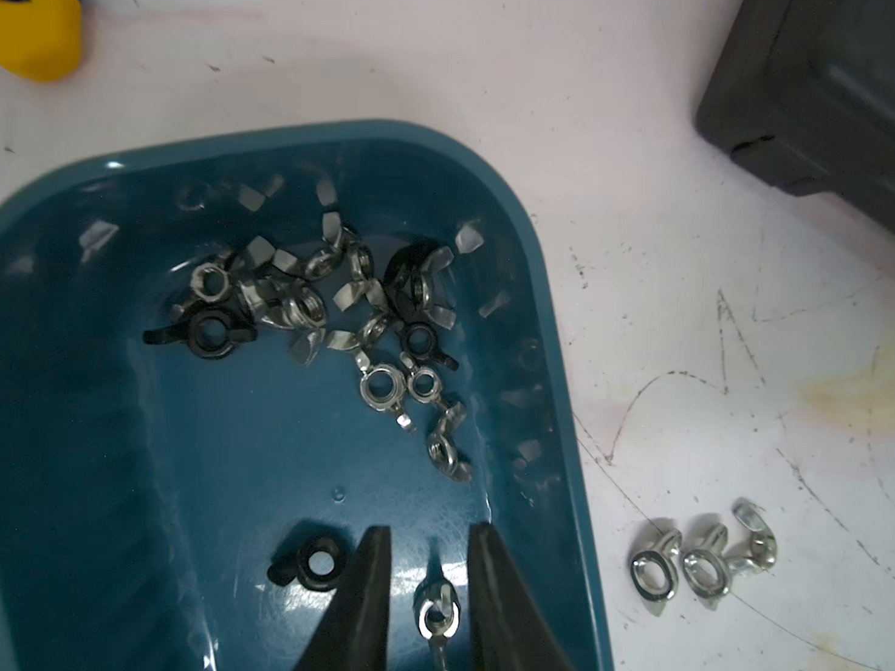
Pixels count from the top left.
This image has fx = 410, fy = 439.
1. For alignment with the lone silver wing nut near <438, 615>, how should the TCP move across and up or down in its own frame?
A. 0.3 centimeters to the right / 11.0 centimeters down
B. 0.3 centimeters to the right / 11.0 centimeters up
A
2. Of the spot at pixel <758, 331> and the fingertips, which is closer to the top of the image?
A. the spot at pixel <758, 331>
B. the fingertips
A
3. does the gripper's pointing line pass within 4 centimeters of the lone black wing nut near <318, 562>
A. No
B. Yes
A
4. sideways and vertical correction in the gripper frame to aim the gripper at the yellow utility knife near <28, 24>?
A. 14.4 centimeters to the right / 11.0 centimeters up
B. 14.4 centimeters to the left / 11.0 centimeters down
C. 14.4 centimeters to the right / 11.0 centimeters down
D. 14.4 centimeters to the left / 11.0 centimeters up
D
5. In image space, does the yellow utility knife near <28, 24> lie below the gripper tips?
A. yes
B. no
B
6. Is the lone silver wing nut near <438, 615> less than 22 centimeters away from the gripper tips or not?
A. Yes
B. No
A
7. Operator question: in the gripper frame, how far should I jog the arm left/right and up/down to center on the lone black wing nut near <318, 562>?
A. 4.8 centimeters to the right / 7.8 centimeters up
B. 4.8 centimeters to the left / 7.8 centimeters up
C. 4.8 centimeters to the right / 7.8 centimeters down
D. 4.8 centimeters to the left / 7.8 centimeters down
D
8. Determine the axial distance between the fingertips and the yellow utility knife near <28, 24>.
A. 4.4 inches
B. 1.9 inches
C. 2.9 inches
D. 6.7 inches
A
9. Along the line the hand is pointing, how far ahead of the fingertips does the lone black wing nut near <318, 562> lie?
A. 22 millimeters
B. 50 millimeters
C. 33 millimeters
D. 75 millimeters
B
